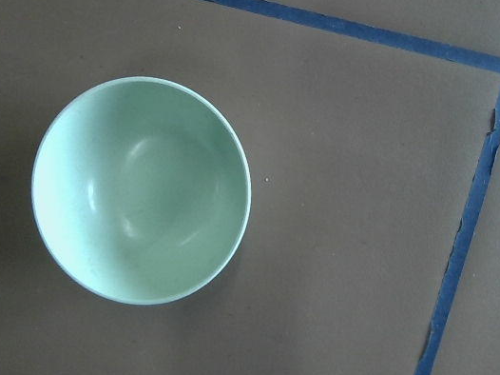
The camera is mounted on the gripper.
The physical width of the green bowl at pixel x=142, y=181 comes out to 134 mm.
